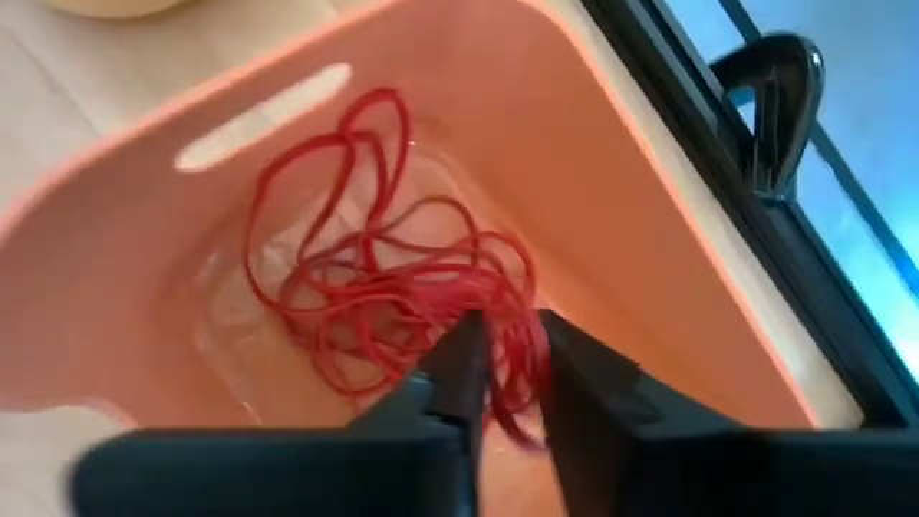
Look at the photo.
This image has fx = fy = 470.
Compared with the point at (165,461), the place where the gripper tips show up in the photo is higher.
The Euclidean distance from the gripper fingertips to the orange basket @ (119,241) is 93 millimeters.
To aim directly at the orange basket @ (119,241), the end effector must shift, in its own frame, up.
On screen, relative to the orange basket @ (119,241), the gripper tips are lower.
